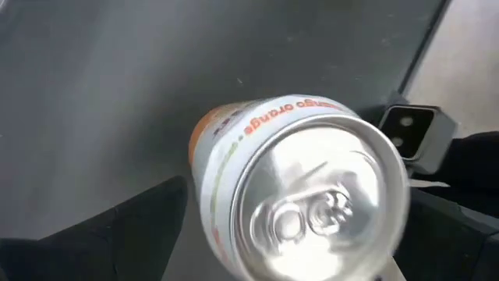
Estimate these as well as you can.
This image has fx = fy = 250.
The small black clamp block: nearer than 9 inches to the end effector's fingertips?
Yes
